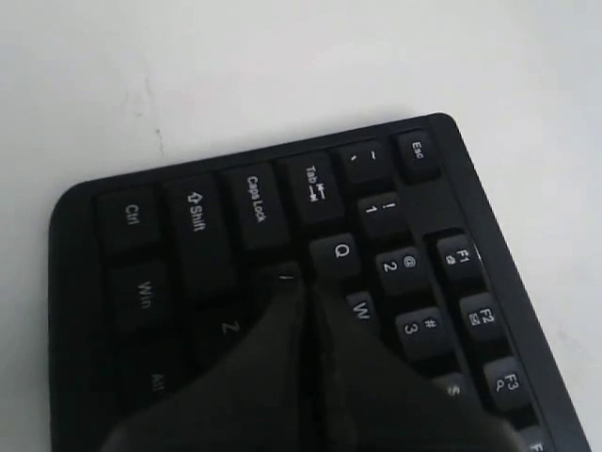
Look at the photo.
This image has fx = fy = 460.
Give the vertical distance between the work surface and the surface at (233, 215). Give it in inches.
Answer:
~0.7 inches
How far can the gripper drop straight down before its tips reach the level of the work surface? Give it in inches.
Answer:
~1.2 inches
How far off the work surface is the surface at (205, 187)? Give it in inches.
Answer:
~0.7 inches
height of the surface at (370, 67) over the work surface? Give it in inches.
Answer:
~0.0 inches
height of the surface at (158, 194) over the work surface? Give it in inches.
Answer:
~0.6 inches
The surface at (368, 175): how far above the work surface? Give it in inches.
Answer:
~0.8 inches
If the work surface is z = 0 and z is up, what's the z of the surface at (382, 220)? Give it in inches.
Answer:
~0.8 inches
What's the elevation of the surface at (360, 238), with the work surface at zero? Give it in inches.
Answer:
~0.7 inches
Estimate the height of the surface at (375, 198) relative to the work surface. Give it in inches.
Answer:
~0.8 inches
